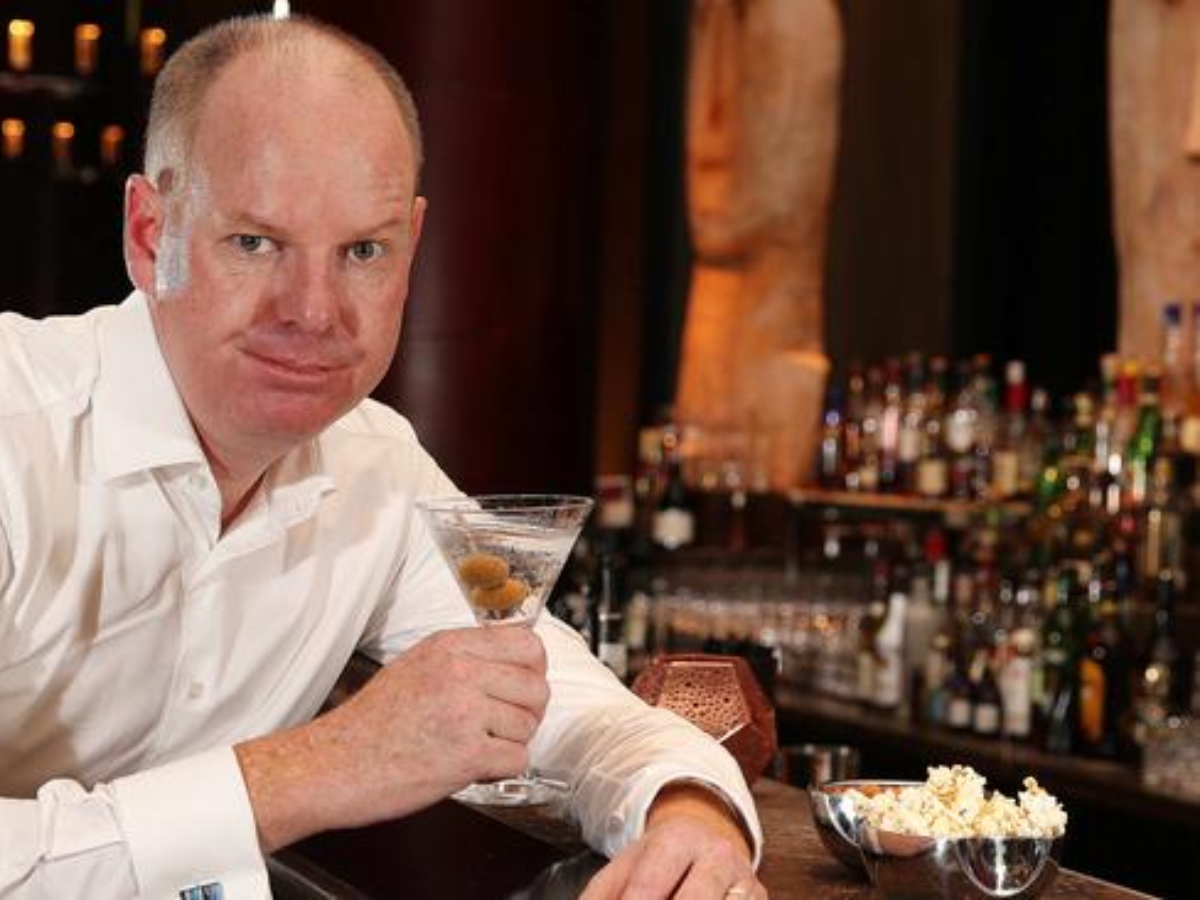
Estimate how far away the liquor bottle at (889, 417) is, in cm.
555.1
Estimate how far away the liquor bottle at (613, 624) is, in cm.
276.6
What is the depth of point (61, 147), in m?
8.539
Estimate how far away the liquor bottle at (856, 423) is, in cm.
575.8
